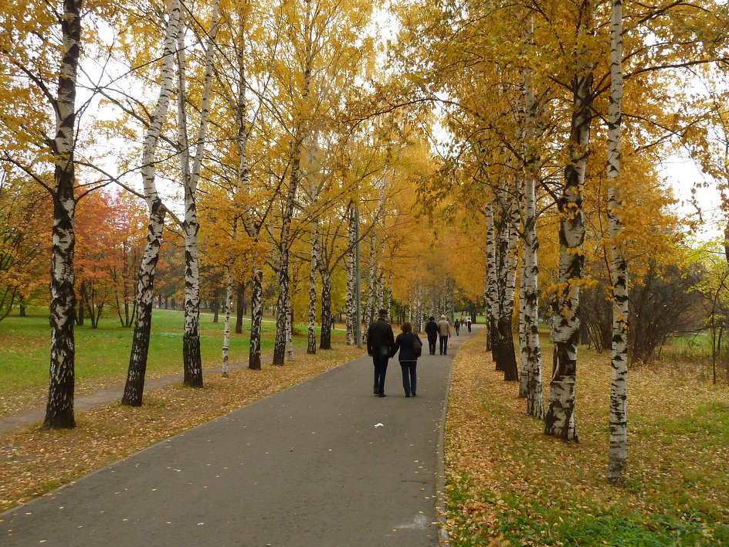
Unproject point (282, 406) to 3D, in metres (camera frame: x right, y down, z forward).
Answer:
(-1.74, 2.86, 10.15)

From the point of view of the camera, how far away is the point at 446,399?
35.4 feet

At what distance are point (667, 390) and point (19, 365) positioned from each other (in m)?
19.9

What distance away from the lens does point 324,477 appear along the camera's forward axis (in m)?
5.81

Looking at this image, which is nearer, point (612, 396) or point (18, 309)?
point (612, 396)

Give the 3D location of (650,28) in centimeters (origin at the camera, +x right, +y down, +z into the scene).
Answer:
(395, -338, 601)

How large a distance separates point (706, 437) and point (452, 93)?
27.1 ft

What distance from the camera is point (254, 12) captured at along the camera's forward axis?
559 inches

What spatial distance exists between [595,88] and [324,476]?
281 inches

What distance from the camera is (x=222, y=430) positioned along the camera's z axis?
8169 millimetres

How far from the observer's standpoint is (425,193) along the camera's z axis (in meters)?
8.29

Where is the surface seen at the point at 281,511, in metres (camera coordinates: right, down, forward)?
(-0.83, 2.44, 4.83)

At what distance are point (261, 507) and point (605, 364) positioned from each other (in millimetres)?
17039

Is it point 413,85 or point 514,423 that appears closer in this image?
point 413,85

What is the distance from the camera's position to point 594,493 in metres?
5.56

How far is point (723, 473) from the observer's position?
6.36m

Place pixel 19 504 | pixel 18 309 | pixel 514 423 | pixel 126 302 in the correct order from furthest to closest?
pixel 18 309, pixel 126 302, pixel 514 423, pixel 19 504

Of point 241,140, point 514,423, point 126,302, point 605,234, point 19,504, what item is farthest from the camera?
point 126,302

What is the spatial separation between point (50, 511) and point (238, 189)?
396 inches

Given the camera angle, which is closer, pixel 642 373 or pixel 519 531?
pixel 519 531

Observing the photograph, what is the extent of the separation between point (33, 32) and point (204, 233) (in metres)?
10.0

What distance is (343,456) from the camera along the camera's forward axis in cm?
666

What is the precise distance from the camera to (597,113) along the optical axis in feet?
22.9
